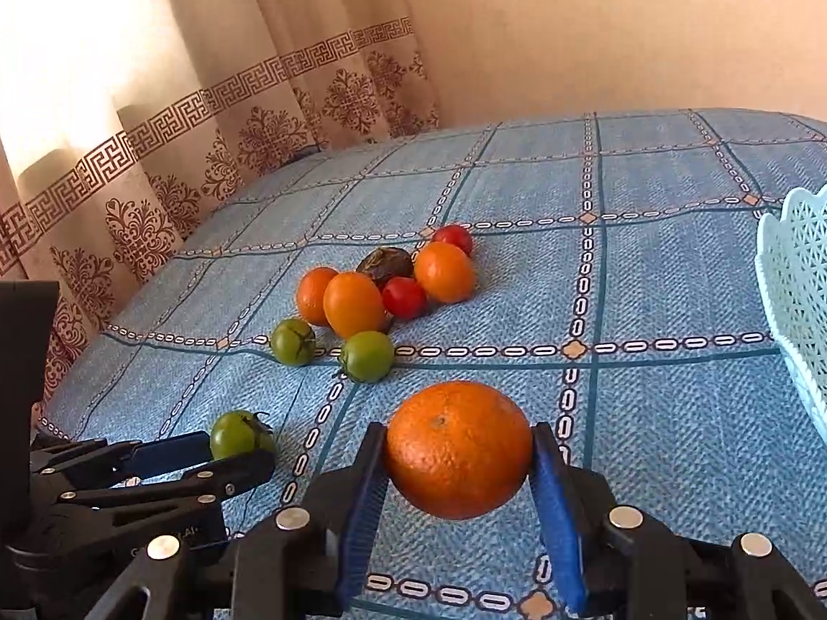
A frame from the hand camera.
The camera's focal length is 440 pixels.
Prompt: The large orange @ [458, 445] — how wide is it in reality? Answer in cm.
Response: about 3.6 cm

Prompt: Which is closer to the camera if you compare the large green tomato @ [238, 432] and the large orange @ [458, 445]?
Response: the large orange

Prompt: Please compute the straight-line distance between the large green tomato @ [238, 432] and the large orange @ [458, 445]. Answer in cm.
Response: about 14.9 cm

